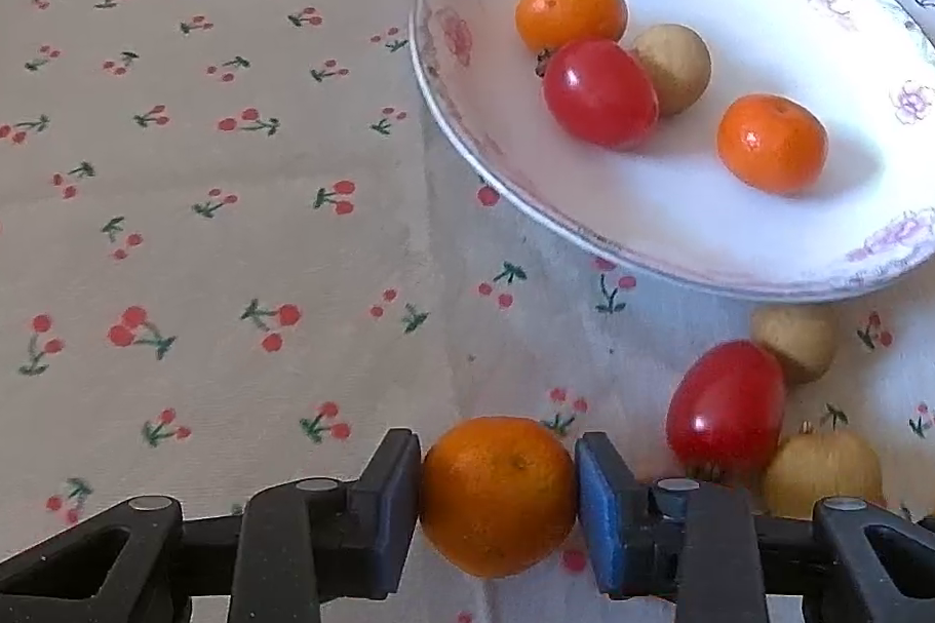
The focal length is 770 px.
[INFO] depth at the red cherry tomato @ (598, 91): 21.8 cm.
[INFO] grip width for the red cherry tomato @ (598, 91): 3.7 cm.
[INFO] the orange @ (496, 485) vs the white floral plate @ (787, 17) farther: The white floral plate.
